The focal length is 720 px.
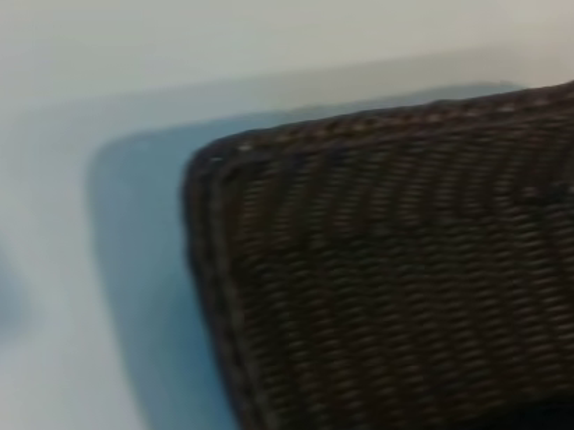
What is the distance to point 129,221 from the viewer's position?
0.41 m

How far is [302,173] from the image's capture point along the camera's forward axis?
0.39 meters

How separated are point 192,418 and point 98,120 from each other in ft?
0.60

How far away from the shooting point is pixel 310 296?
41.9cm

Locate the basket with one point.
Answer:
[204, 214]

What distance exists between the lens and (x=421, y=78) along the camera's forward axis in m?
0.53

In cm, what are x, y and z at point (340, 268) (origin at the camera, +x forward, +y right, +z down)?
(43.5, 3.2, 3.2)

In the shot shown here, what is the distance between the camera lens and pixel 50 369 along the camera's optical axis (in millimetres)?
356

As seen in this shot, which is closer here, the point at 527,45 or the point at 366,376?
the point at 366,376

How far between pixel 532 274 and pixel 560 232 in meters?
0.04

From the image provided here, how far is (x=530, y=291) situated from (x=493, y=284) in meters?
0.03

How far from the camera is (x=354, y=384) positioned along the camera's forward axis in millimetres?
403

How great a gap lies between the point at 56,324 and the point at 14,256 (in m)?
0.04

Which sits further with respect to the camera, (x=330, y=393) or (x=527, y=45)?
(x=527, y=45)

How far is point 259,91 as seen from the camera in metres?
0.48

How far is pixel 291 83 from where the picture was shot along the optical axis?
1.603 feet

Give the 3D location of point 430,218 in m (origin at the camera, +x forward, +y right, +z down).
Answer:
(0.468, 0.091, 0.002)
